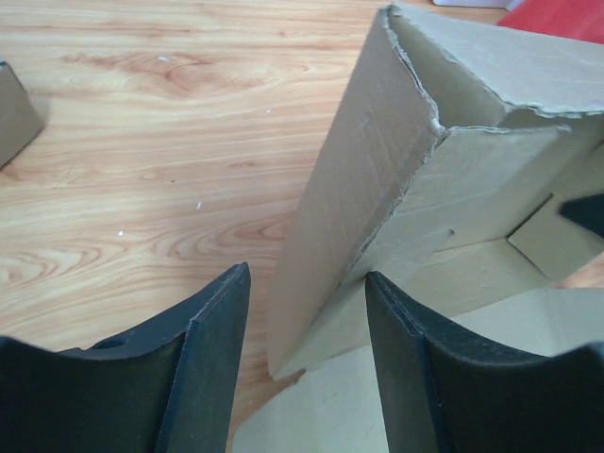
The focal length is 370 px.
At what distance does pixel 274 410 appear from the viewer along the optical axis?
0.26m

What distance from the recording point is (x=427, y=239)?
14.8cm

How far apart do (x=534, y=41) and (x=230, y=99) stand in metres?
0.28

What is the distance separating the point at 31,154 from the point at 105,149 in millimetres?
53

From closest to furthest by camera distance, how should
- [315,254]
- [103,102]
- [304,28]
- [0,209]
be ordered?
[315,254] < [0,209] < [103,102] < [304,28]

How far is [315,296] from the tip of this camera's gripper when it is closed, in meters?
0.02

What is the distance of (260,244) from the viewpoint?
1.036ft

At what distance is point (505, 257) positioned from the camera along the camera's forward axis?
34.5 centimetres

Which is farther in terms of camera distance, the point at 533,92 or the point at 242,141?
the point at 242,141

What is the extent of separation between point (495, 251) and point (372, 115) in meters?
0.28

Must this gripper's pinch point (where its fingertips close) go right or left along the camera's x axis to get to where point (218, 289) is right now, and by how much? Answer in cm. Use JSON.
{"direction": "left", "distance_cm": 2.7}

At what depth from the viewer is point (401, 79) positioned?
106 millimetres

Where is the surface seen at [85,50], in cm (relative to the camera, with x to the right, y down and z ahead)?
(-20.7, -16.7, 33.9)

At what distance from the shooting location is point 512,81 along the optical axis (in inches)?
4.18

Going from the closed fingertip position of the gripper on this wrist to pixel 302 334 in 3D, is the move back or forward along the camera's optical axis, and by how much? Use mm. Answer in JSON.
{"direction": "forward", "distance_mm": 34}

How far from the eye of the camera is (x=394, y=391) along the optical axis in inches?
3.78

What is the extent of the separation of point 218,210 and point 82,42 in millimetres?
209

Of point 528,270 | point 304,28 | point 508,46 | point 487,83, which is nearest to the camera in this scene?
point 487,83

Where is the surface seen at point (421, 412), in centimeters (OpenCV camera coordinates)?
(2.3, 3.7, 7.4)

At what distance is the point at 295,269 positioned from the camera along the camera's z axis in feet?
0.64

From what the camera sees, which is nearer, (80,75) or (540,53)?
(540,53)

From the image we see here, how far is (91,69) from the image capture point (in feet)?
1.09

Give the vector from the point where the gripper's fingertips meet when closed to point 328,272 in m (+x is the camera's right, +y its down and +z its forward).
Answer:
(0.009, -0.001, 0.004)

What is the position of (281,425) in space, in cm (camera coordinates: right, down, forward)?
(-1.8, 13.5, 25.3)

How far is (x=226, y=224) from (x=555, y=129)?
25.0 centimetres

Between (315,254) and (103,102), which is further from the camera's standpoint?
(103,102)
